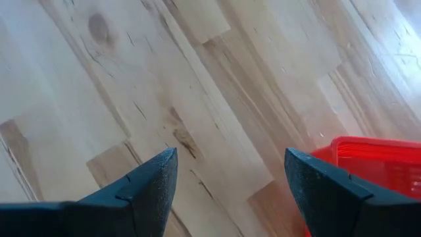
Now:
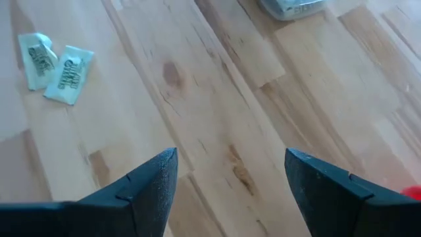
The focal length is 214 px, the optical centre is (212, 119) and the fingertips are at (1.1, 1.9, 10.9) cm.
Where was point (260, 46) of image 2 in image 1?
out of view
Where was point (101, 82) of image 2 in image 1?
[9, 39]
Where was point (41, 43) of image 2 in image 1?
out of view
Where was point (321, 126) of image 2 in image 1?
[265, 84]
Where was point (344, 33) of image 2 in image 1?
out of view
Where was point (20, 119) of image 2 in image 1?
out of view
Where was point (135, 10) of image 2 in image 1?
out of view
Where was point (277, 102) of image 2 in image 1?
[221, 59]
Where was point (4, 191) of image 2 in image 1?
out of view
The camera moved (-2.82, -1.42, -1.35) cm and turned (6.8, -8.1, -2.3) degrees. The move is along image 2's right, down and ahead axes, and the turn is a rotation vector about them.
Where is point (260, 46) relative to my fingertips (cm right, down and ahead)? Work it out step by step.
Match in image 1: out of view, so can't triangulate
Depth ≈ 23.9 cm
Right of the camera = (x - centre x) · depth / focal length = (260 - 212) · 23.9 / 214 = 5.4 cm
Down from the camera = (y - centre y) · depth / focal length = (46 - 119) · 23.9 / 214 = -8.2 cm
From the fingertips = (right, down, depth) - fingertips = (5.4, -8.2, 23.9) - (1.1, 1.9, 10.9) = (4.3, -10.1, 13.0) cm
Would closing now pinch that exact spot? no
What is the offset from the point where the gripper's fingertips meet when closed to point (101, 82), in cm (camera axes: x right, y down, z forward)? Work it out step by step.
Match in image 1: (9, 39)
Lens distortion: small
Corrected for the turn = (9, 39) rotated by (-6.8, 8.1, 2.3) degrees = (68, 67)
Disparity in x = 68 - 101 = -33 px
Pixels from centre = 68 - 212 = -144 px
Depth = (focal length · move right - pixels from centre · move ahead) / disparity = (214 · (-2.82) - (-144) · (-1.35)) / (-33) = (-603.48 - 194.4) / (-33) = -797.88 / (-33) = 24.2 cm
Right of the camera = (x - centre x) · depth / focal length = (101 - 212) · 24.2 / 214 = -12.6 cm
Down from the camera = (y - centre y) · depth / focal length = (82 - 119) · 24.2 / 214 = -4.2 cm
From the fingertips = (right, down, depth) - fingertips = (-12.6, -4.2, 24.2) - (1.1, 1.9, 10.9) = (-13.7, -6.1, 13.3) cm
Would closing now pinch that exact spot? no
